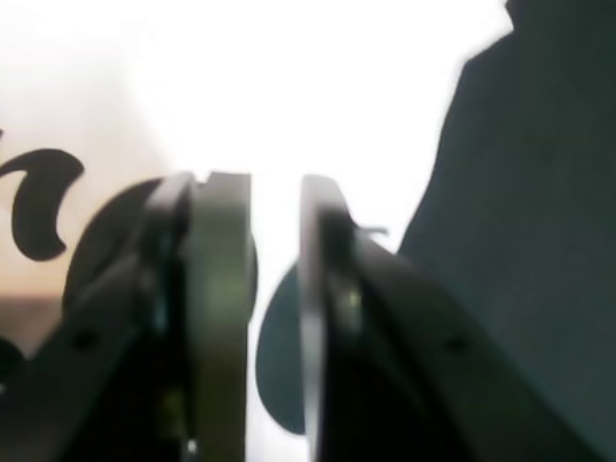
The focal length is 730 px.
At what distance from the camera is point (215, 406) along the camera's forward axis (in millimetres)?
95

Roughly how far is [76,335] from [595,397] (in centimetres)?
19.1

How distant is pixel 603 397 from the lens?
0.755 feet

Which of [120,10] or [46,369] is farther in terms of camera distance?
[120,10]

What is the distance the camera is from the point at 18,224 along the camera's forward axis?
15.9 centimetres

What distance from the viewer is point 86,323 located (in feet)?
0.28

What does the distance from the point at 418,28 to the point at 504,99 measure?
0.109 ft

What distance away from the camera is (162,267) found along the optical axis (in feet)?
0.32

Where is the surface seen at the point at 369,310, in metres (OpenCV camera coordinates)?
(0.008, 0.010, 0.093)

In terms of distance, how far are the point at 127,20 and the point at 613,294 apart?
0.16 meters

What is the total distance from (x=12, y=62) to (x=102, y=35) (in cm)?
2.3

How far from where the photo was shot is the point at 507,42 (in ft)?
0.73

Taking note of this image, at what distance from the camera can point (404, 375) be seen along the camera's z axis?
83 mm

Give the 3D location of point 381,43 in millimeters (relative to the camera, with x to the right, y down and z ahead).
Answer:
(20, -52, 211)

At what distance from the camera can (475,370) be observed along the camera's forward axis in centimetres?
7.9

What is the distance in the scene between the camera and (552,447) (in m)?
0.07

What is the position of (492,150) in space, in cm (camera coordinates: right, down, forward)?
(5.4, -2.3, 22.1)

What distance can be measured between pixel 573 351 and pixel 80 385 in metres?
0.19

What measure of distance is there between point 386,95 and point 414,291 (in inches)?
4.98
